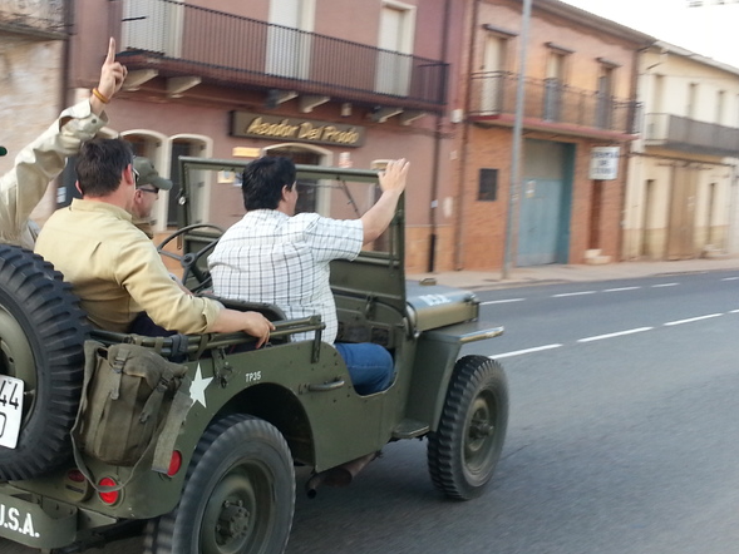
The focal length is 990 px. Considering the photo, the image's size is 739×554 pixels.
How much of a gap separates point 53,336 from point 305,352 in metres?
1.09

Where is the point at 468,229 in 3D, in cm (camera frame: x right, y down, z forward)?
(245, -117, 2478)

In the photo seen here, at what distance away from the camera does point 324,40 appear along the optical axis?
20.2 metres

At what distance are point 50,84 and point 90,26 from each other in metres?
1.26

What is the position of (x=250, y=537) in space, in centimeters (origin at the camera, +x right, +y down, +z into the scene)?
(-43, 94, 358)

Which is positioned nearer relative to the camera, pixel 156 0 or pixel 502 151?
pixel 156 0

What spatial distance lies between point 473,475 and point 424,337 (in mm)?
875

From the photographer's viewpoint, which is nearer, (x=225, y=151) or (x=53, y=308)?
(x=53, y=308)

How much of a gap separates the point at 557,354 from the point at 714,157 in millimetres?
31002

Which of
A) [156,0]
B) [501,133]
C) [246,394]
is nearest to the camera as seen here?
[246,394]

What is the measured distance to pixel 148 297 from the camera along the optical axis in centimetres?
315

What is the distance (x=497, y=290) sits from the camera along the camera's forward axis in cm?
2016

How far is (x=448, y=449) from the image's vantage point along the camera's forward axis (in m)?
4.94

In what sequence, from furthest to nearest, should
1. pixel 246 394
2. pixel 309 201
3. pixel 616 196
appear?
pixel 616 196
pixel 309 201
pixel 246 394

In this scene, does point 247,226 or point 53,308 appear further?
point 247,226

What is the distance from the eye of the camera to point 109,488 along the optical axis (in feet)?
9.90

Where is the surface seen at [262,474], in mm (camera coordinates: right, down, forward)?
(-387, 714, 3571)

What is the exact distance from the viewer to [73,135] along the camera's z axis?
3.67m

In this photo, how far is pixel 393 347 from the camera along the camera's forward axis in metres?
4.66

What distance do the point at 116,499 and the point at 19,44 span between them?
13.0 meters

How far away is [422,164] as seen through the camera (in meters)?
23.3

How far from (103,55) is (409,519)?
12572 mm

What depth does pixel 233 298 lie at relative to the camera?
4.00m
